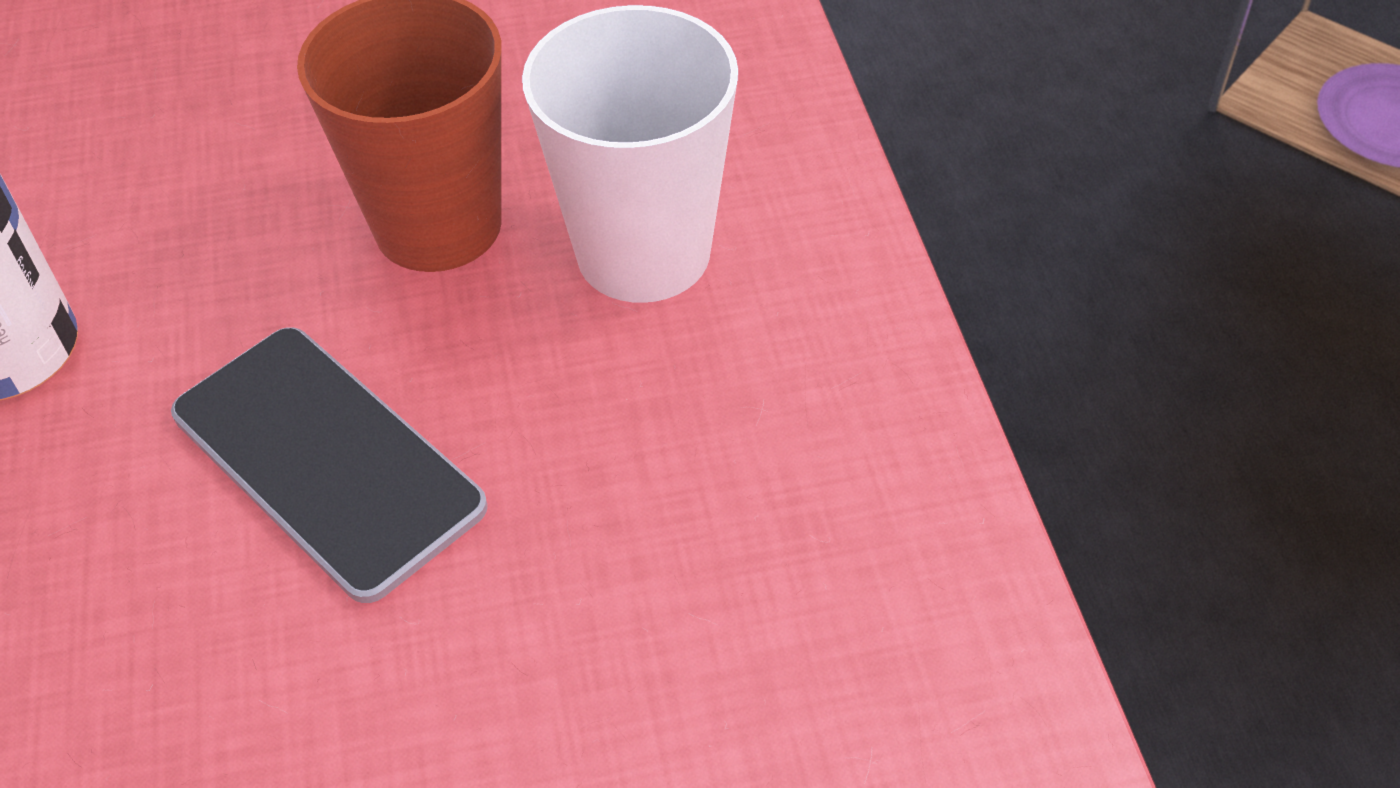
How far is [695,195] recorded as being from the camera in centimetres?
65.6

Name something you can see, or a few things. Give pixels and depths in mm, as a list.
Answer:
- phone (330, 463): 645 mm

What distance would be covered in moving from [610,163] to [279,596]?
0.220 m

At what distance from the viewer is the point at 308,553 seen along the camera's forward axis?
2.040 feet

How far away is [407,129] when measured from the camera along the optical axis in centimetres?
63.7

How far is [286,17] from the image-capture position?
844mm

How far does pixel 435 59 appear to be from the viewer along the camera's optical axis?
2.321 ft

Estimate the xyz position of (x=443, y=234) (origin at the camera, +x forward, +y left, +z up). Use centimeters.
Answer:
(70.0, 11.8, 7.3)

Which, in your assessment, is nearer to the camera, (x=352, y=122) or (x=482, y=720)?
(x=482, y=720)

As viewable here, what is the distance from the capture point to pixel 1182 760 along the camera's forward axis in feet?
5.112

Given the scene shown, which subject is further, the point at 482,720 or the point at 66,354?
the point at 66,354

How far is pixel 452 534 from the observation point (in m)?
0.624

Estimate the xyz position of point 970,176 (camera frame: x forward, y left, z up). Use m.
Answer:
(2.087, -0.370, 0.297)

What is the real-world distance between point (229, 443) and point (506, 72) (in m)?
0.267

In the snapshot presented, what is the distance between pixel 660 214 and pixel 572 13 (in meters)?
0.235

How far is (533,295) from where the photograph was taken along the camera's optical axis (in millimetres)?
712

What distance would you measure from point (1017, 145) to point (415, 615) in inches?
65.74

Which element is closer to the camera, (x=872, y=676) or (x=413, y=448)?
(x=872, y=676)
